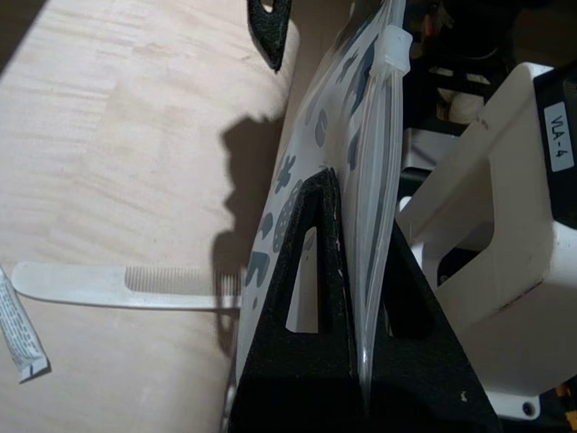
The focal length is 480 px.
Operator: Roughly how far is the point at (482, 188) from the small tube at (14, 322) in the actual scene? (in centimetres)
Robot: 30.3
Operator: From the camera's point of view, is the small tube at (14, 322) or the tabletop at (64, 152) farther away?
Robot: tabletop
Operator: Please tell me the depth of the comb at (116, 288) as seen from the camera. (in centimetres)
Robot: 29.4
Operator: What's the distance to the point at (84, 60) from the camera position? (in centimetres)
Robot: 36.5
Operator: From where this photo was taken, how far away is the point at (474, 136)? (in centimetres)
Robot: 32.6
